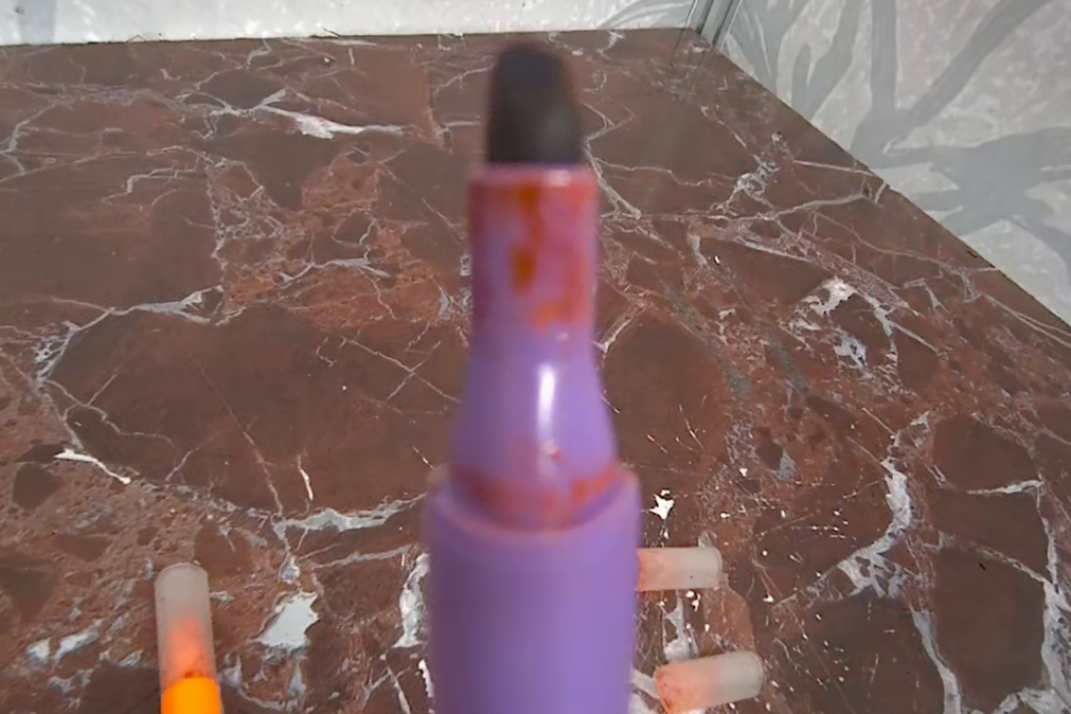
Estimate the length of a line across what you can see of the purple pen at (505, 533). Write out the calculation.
True size ≈ 1.4 cm
Opposite edges: (425, 530), (637, 538)
Apparent size = √((637 − 425)² + (538 − 530)²) = 212 px
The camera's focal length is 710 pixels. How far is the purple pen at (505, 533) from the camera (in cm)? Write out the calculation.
Depth = focal length × true size / apparent size = 710 × 1.4 / 212 = 4.7 cm
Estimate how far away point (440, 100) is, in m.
0.49
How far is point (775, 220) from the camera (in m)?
0.50
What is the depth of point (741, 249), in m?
0.47
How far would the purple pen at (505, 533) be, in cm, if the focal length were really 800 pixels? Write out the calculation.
Depth = focal length × true size / apparent size = 800 × 1.4 / 212 = 5.3 cm
